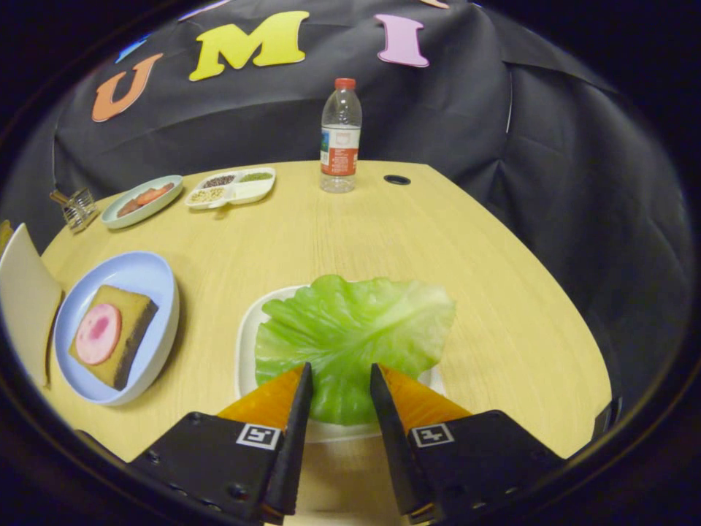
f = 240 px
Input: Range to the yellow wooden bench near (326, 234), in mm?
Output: Around 288 mm
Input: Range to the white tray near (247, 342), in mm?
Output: Around 156 mm
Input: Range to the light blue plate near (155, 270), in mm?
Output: Around 190 mm
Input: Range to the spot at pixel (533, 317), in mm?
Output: Around 194 mm
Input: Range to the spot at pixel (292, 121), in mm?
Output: Around 547 mm
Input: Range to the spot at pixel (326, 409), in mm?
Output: Around 116 mm
